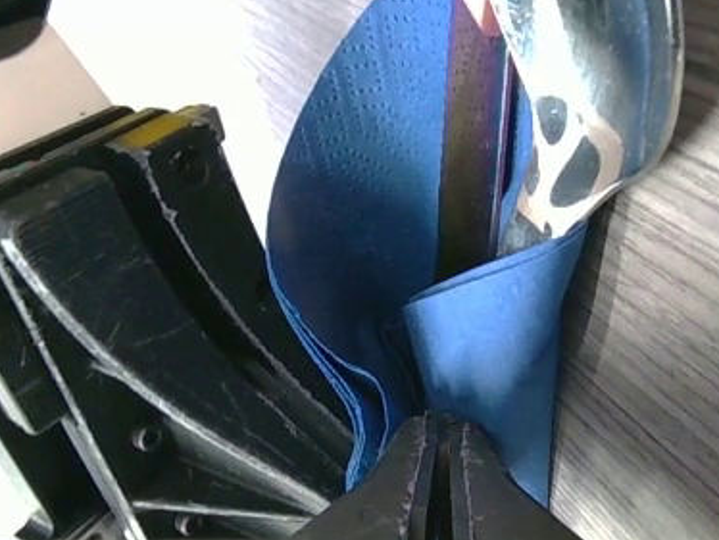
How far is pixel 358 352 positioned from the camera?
0.15 m

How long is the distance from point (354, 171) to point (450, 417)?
0.159ft

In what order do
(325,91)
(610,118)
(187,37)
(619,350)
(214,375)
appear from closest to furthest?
(610,118), (619,350), (325,91), (214,375), (187,37)

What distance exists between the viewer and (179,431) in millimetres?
177

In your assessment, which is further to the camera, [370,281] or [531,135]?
[370,281]

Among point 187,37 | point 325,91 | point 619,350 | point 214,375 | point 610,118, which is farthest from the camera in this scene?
point 187,37

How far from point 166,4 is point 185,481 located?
0.27 m

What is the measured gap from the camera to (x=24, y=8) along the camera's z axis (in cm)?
16.2

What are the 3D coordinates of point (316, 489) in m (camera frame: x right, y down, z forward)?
(-0.009, 0.046, 0.158)

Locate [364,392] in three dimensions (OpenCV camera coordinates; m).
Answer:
(0.001, 0.024, 0.148)

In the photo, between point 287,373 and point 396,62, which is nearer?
point 396,62

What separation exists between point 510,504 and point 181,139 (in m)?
0.11

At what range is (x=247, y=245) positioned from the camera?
6.91 inches

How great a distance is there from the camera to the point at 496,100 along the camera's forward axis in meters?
0.12

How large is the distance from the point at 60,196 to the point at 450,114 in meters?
0.07

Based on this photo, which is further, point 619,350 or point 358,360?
point 358,360

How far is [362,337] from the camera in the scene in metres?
0.15

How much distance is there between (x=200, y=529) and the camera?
187 millimetres

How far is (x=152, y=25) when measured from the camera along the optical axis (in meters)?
0.43

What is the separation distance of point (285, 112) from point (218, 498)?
0.409ft

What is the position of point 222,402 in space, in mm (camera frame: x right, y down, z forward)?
(-28, 27, 158)

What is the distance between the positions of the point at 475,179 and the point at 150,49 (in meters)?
0.39

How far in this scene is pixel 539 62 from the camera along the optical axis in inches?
3.81
